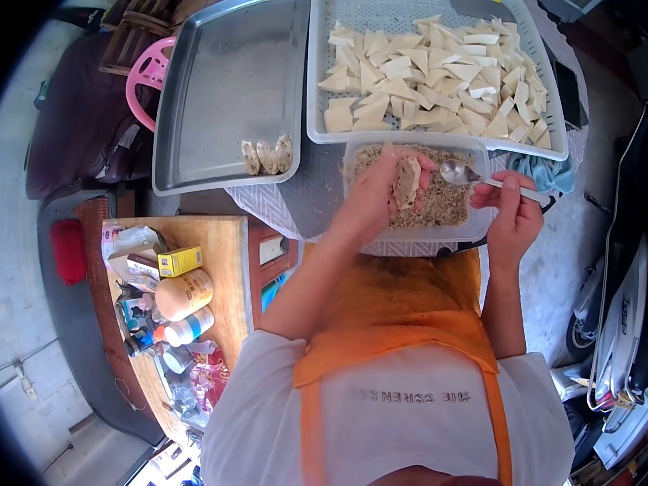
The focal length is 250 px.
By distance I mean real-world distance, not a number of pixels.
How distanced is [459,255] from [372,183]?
0.937ft

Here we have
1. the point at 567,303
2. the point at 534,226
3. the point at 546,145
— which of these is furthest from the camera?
the point at 567,303

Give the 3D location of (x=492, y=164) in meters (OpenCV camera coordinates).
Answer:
(0.287, -0.142, 0.343)

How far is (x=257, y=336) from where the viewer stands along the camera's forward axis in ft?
1.02

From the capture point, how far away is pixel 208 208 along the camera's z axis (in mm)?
1195

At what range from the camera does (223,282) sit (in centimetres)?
62.9

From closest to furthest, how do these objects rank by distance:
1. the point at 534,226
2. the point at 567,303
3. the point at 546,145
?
1. the point at 534,226
2. the point at 546,145
3. the point at 567,303

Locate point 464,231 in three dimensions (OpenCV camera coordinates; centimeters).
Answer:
(21.9, -2.0, 34.5)

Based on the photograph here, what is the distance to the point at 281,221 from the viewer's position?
0.43 metres

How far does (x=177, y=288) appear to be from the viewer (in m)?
0.51

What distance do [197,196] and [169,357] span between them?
3.030ft

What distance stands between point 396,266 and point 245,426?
0.36 m

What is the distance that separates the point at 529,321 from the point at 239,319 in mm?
1373

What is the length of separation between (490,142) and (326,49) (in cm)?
32.8

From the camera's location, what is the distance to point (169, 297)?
49.4cm

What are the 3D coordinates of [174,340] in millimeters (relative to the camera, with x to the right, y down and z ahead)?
(-385, 237, 510)

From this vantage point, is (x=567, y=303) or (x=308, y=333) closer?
(x=308, y=333)

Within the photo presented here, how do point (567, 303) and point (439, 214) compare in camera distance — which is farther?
point (567, 303)

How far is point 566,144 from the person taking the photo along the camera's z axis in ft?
0.84

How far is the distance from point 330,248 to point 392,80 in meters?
0.27

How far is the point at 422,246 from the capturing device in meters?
0.40

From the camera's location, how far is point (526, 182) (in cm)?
19.1

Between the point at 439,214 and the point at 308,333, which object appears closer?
the point at 308,333
